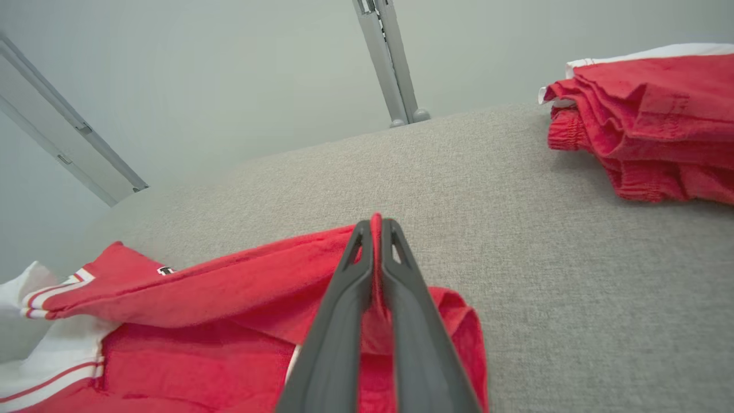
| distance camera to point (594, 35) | 505 millimetres. |
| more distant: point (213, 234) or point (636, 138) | Point (213, 234). |
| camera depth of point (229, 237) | 280 millimetres. |
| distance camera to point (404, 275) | 78 millimetres. |
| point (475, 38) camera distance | 545 millimetres. |
